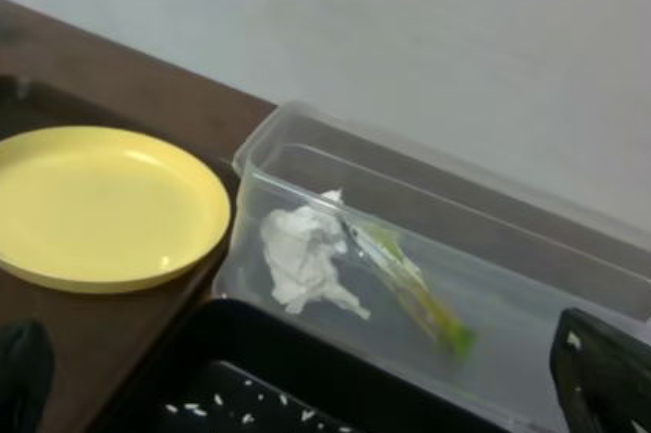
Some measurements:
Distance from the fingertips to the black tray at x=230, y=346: 20.7 cm.
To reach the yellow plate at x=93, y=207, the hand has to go left.
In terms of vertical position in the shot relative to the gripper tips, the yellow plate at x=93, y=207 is further up.
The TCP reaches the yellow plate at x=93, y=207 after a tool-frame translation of 14.7 cm to the left, 10.7 cm down and 25.5 cm forward.
